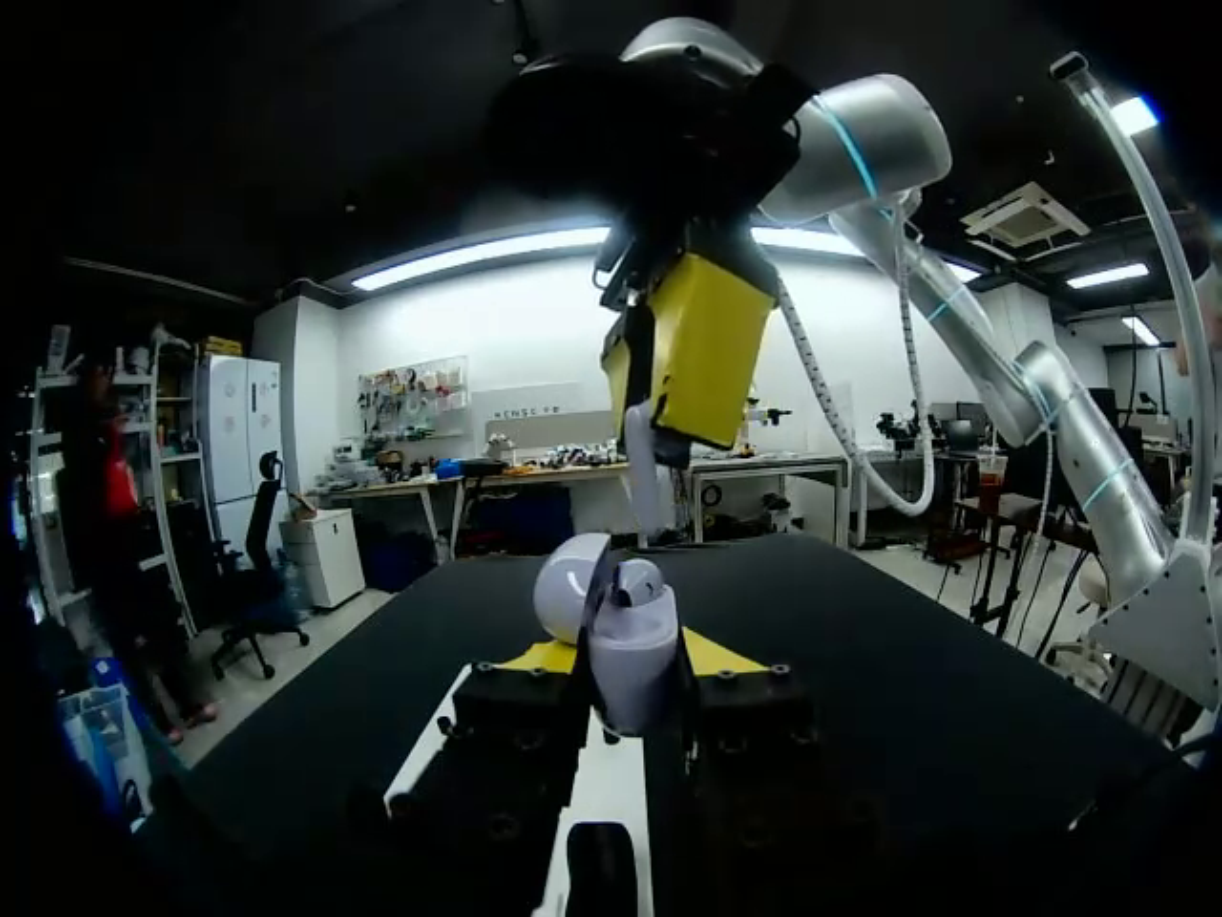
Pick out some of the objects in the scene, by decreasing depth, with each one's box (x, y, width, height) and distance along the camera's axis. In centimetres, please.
- white pegboard: [357, 355, 115, 86], 297.8 cm
- white workbench: [451, 462, 196, 88], 260.1 cm
- white workbench: [319, 478, 141, 86], 251.9 cm
- dark blue storage bin: [359, 533, 76, 59], 244.3 cm
- white workbench: [687, 455, 165, 91], 228.4 cm
- white drawer cabinet: [281, 508, 84, 100], 197.4 cm

